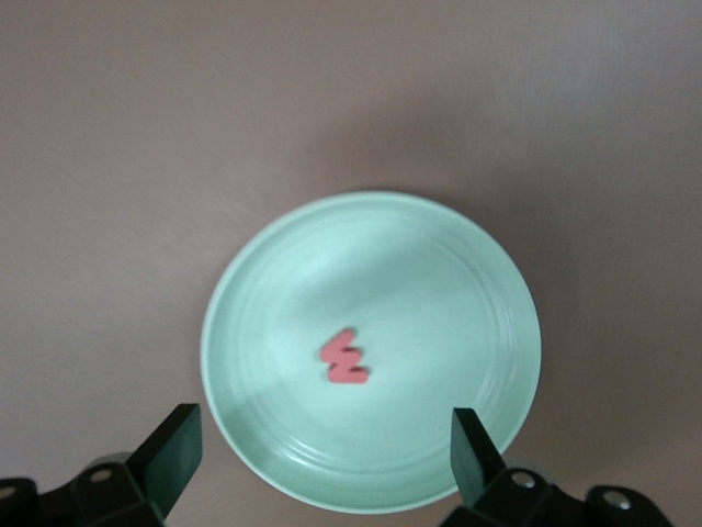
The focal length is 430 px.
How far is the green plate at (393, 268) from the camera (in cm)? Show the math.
Physical size ≈ 19.8 cm
Opposite edges: (241, 457), (497, 245)
Size in pixels = √((497 - 241)² + (457 - 245)²) = 332 px
Depth = focal length · physical size / size in pixels = 430 · 19.8 / 332 = 25.6 cm
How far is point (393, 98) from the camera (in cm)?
24.9
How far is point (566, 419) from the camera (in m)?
0.289
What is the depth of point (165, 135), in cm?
25.0
